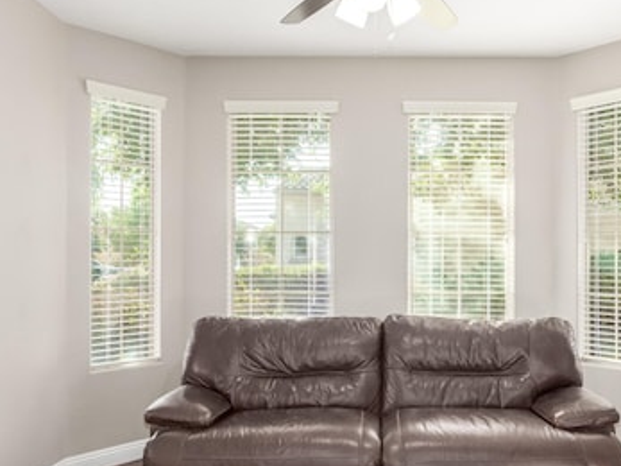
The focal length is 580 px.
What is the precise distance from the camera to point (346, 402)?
3.41 metres

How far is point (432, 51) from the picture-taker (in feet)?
13.4

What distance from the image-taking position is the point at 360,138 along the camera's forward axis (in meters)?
4.30

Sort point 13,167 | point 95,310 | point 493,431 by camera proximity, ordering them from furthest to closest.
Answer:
point 95,310
point 13,167
point 493,431

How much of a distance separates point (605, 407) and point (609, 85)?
225 cm

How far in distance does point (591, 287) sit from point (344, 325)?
180cm

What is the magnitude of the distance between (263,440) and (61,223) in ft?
6.37

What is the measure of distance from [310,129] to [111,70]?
4.56 feet

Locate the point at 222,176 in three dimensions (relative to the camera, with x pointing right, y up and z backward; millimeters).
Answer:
(-631, 414, -4412)

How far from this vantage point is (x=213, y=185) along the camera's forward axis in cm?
441

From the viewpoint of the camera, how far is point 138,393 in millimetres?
4125

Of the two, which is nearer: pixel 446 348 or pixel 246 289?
pixel 446 348

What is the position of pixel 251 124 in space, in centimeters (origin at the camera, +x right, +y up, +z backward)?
(-42, 80, -443)

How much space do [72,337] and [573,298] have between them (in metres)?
3.39

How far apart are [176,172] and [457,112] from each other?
2115mm

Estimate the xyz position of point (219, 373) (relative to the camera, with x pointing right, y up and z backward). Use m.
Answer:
(-0.53, -0.84, -3.48)

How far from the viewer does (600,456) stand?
263 centimetres

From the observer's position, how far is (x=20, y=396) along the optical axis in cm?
336

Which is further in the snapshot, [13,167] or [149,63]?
[149,63]

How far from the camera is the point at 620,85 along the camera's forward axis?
3.77 m

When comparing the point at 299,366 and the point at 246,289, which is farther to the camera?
the point at 246,289

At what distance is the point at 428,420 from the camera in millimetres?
2982

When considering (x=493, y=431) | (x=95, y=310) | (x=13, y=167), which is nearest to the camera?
(x=493, y=431)
